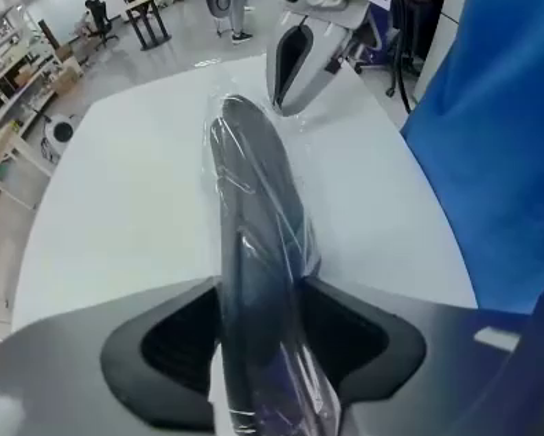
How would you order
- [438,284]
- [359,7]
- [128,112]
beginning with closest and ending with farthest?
[359,7], [438,284], [128,112]

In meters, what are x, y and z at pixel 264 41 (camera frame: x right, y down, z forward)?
(-0.069, -2.148, 1.976)

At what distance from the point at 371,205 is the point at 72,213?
1.407 ft

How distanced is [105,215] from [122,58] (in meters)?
3.931

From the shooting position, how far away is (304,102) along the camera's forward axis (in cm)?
17.9

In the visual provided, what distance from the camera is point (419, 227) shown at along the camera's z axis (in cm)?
20.4

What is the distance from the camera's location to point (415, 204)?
215 mm

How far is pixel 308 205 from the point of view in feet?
0.745

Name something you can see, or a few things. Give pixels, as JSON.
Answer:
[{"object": "footwear", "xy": [253, 200]}]

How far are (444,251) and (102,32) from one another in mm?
5874

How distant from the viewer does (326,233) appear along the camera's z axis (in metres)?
0.214

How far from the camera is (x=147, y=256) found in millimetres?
220

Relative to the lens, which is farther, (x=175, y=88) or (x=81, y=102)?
(x=81, y=102)

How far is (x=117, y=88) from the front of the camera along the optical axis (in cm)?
187.4

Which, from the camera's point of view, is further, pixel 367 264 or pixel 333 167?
pixel 333 167

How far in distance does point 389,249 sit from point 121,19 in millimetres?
7161

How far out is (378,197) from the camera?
22.2cm

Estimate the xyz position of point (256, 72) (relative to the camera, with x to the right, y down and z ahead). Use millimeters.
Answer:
(-29, -290, 348)
